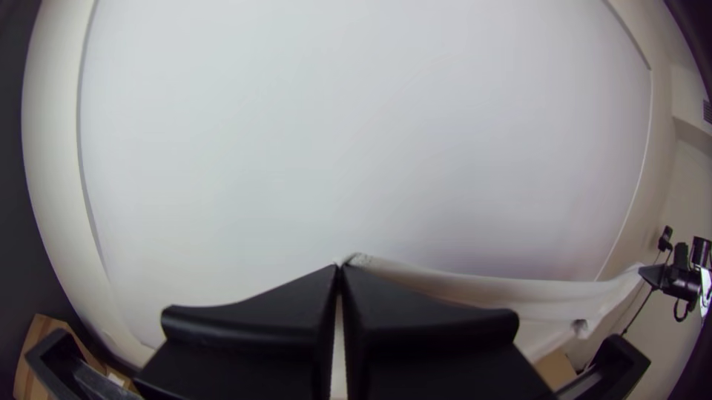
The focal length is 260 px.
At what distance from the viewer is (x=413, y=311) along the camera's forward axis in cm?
5.1

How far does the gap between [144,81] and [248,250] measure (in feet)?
1.289

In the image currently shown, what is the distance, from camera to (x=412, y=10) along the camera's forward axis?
30.6cm

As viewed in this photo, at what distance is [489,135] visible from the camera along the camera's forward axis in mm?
390

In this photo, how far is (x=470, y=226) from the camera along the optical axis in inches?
18.66

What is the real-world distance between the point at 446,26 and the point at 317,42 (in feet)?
0.690

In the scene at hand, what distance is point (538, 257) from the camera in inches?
20.82

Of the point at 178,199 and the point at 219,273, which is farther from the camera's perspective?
the point at 219,273

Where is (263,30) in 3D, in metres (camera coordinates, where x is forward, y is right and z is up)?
(0.315, -0.117, 0.266)

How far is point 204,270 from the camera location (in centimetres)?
49.5

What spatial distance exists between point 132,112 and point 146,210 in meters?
0.205

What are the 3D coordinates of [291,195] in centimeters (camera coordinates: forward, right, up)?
(42.9, -8.1, 1.2)

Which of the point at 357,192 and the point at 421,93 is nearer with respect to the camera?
the point at 421,93

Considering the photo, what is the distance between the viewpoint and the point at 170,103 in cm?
34.7

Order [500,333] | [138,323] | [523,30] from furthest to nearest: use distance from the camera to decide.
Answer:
[138,323]
[523,30]
[500,333]

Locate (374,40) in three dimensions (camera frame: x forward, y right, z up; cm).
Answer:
(32.8, 5.3, 24.6)

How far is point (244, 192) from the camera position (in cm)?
42.1

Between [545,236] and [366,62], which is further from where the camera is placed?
[545,236]

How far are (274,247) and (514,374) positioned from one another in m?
0.472

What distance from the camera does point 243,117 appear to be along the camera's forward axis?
1.207ft

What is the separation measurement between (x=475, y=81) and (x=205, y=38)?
0.453 meters

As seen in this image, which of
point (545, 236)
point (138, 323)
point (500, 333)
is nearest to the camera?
point (500, 333)

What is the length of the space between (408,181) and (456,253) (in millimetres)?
213
